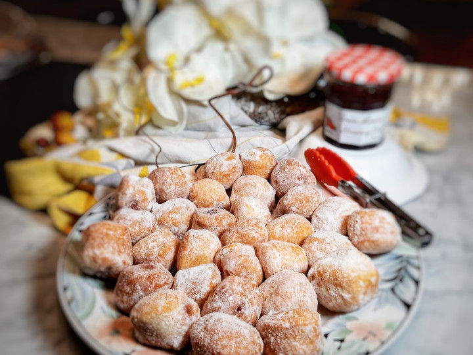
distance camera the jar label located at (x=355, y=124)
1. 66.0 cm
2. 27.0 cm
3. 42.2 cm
1
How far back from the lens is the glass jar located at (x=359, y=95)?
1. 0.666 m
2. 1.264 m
1
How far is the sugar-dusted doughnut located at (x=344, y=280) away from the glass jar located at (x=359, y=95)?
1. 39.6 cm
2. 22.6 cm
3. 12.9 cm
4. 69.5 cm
2
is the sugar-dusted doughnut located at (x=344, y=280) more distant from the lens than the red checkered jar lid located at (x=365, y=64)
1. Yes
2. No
2
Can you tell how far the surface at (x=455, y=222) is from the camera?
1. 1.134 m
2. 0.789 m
2
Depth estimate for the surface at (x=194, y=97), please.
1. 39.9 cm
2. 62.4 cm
2
